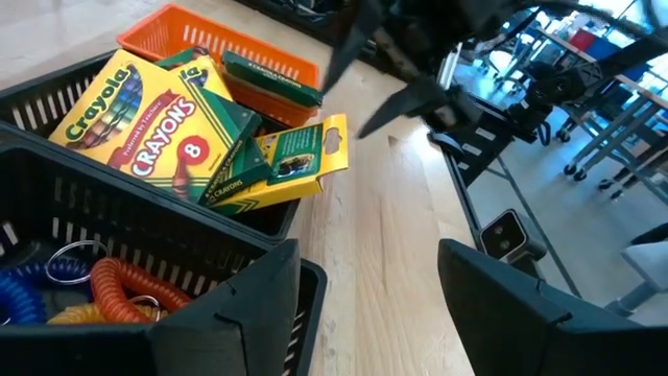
For a straight-on approach to the orange tray at [174, 29], shift the end effector 6.3 inches left and 3.5 inches up.
For the arm to point straight at the box at [147, 123], its up/down shift in the gripper's own frame is 1.0 inches up.
The box at [147, 123] lies ahead of the gripper tips, along the gripper axis, by 3.9 inches.
Measured from the fingertips, the black tray at [26, 113] is 7.7 inches away.
The gripper's remaining advance to be level with the orange tray at [174, 29] is 9.5 inches.
With the gripper as reference, the box at [147, 123] sits to the left.
